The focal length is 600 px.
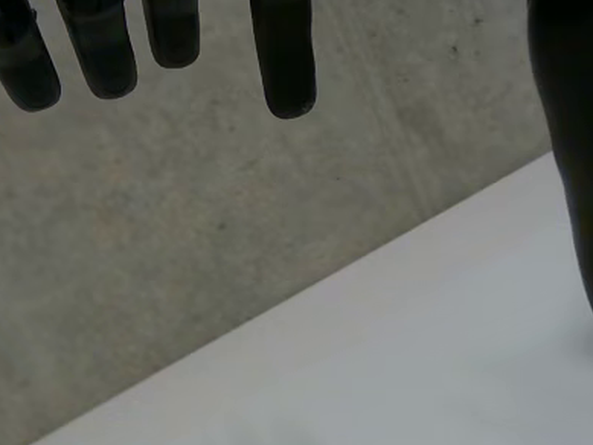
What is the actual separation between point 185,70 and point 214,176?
0.103m

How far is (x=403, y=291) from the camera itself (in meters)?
0.524

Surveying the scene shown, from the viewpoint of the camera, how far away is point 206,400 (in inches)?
19.48

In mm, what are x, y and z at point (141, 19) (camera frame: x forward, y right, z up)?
(560, -143, 187)

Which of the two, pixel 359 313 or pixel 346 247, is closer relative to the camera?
pixel 359 313

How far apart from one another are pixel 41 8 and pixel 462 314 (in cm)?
44.6

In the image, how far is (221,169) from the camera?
23.52 inches

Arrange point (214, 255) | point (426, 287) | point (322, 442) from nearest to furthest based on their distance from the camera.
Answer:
point (322, 442) < point (426, 287) < point (214, 255)

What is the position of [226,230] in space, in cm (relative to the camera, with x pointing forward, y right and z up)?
(60.5, -7.1, -0.9)

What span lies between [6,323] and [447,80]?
1.677ft

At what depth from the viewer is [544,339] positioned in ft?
1.236

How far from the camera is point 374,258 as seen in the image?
0.626m

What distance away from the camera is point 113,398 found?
1.919 ft

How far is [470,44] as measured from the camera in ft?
2.154

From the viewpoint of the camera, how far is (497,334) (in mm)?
404

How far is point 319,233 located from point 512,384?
0.314 metres

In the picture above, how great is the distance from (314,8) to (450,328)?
0.349m

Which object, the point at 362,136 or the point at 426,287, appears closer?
the point at 426,287

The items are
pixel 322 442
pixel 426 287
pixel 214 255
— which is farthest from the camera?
pixel 214 255

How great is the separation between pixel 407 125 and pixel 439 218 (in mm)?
105

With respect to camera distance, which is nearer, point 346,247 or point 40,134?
point 40,134

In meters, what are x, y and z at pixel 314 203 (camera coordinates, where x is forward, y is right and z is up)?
(0.628, 0.019, 0.019)

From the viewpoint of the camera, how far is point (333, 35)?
2.016 ft
